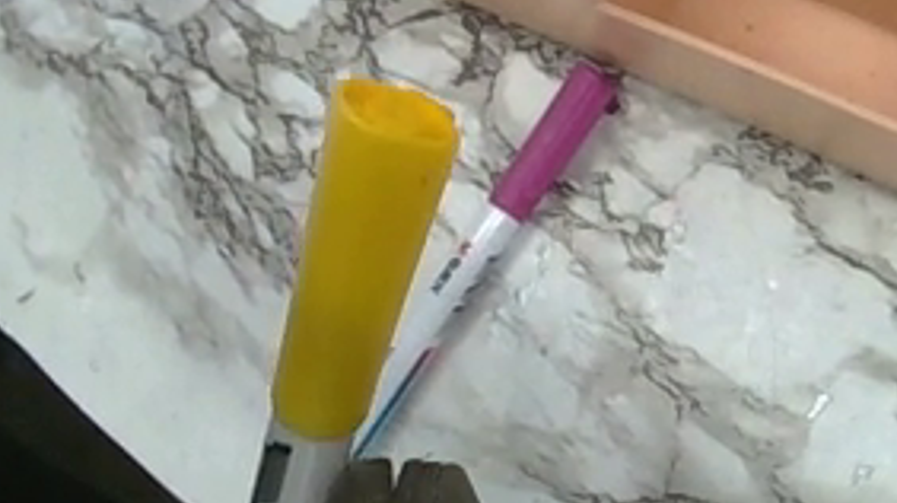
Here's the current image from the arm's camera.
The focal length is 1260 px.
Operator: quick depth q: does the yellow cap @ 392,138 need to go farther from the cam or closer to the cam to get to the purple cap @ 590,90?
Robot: farther
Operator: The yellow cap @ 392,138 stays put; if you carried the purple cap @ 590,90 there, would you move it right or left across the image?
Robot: left
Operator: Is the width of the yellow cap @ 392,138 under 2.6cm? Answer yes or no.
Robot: yes
